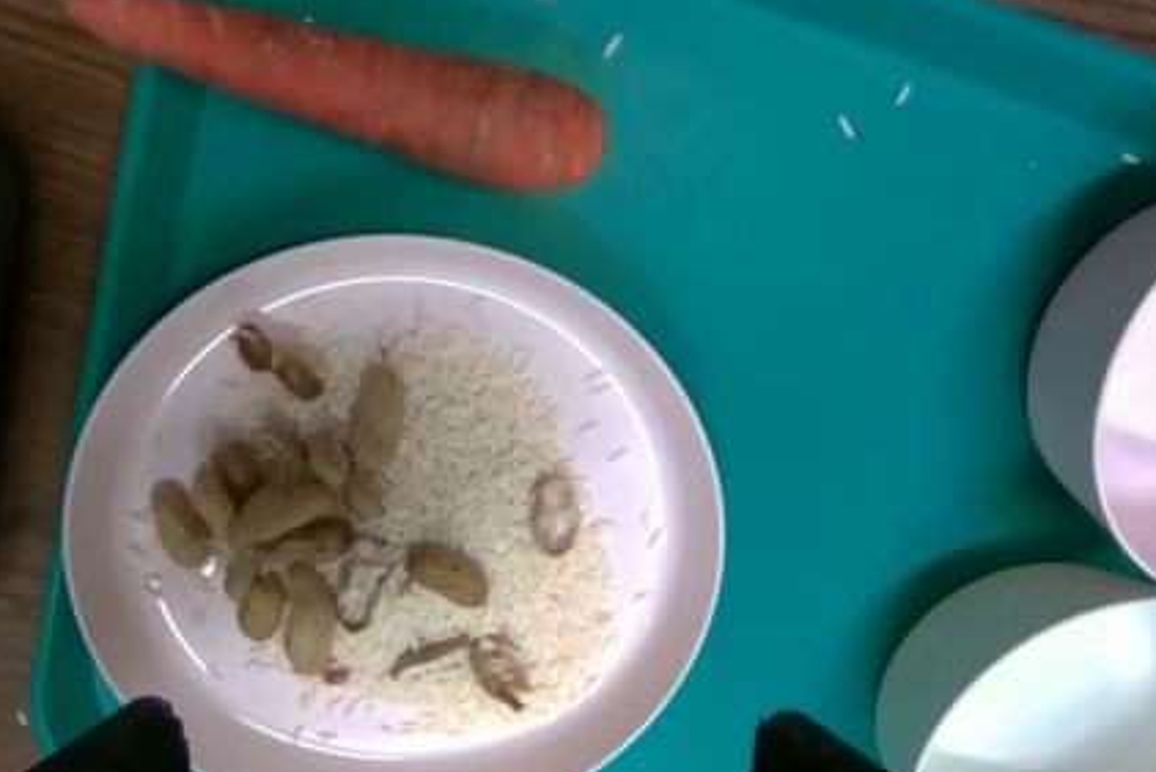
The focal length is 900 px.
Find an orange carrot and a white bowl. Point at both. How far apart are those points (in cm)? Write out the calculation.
Orange carrot: at (479, 116), depth ≈ 21.0 cm
White bowl: at (1102, 712), depth ≈ 30.2 cm
Gap in the image plane ≈ 27.3 cm
Depth gap = 30.2 − 21.0 = 9.2 cm
Distance = √(gap in the image plane² + depth gap²) = √(27.3² + 9.2²) = 28.8 cm
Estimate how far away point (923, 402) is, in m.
0.269
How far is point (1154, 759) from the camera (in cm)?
29.2
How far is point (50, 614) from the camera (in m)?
0.261
